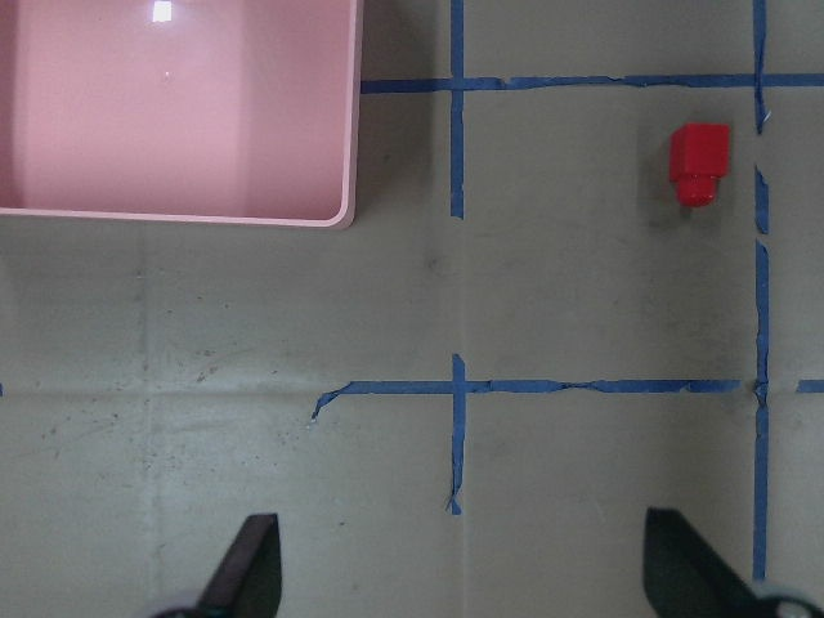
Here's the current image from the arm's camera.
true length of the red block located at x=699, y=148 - 6 cm
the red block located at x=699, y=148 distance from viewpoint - 44 cm
